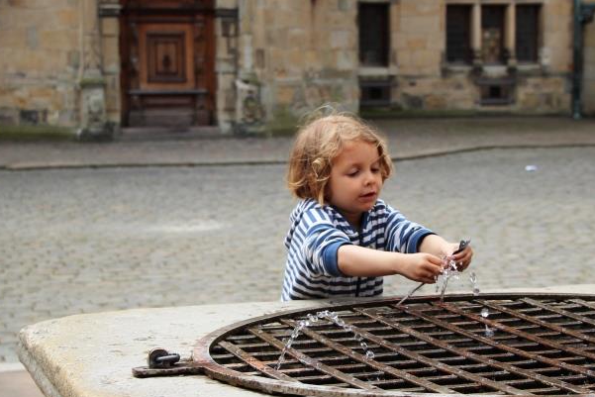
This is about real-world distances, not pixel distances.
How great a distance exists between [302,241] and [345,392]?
145cm

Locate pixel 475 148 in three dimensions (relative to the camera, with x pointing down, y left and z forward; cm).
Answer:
(-71, -255, 1924)

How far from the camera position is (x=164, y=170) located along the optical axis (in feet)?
55.8

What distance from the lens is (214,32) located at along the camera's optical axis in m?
21.7

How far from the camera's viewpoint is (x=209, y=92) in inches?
869

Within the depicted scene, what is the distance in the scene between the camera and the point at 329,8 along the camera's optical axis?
22523 mm

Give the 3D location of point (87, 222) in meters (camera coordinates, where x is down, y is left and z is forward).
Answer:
(0.21, 1.87, 12.13)

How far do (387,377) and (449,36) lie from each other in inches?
949

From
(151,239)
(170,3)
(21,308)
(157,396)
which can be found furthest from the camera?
(170,3)

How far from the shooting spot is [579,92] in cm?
2662

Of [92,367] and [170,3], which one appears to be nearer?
[92,367]

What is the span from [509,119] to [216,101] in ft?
21.9

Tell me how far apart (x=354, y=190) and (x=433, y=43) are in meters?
22.5

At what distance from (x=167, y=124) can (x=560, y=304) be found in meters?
18.2

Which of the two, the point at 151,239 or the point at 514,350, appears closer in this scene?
the point at 514,350

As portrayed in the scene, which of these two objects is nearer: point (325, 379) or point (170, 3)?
point (325, 379)

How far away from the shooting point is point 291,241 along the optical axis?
175 inches

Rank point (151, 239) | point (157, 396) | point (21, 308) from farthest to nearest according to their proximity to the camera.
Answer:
point (151, 239)
point (21, 308)
point (157, 396)

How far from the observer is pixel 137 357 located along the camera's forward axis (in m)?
3.48

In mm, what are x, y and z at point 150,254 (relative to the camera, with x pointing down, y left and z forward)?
(418, 1082, 10039)

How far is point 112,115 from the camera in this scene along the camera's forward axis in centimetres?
2145

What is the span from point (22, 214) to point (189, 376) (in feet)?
32.1

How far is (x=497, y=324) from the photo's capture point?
374 centimetres
